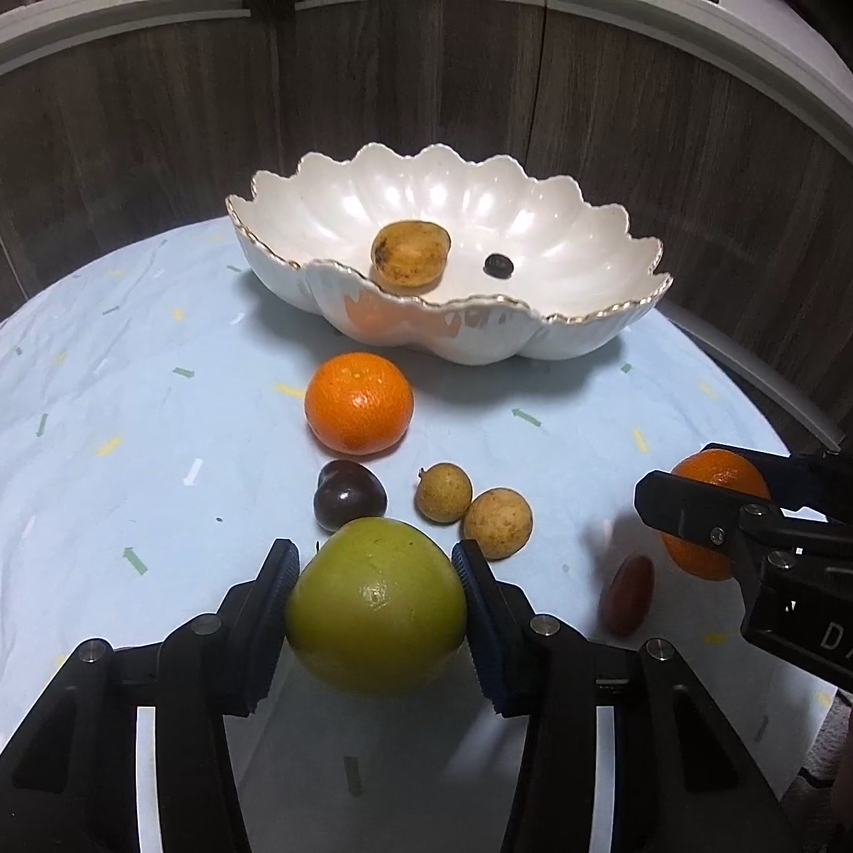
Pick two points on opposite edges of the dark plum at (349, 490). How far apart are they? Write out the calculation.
Actual size ≈ 2.6 cm
Opposite edges: (312, 502), (379, 481)
Apparent size = √((379 − 312)² + (502 − 481)²) = 70 px
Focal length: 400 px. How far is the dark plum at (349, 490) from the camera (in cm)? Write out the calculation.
Depth = focal length × actual size / apparent size = 400 × 2.6 / 70 = 14.9 cm
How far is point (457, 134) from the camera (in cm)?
37.4
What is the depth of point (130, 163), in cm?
32.8
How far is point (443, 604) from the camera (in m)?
0.09
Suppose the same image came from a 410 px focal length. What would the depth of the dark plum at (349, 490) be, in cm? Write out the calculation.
Depth = focal length × actual size / apparent size = 410 × 2.6 / 70 = 15.2 cm
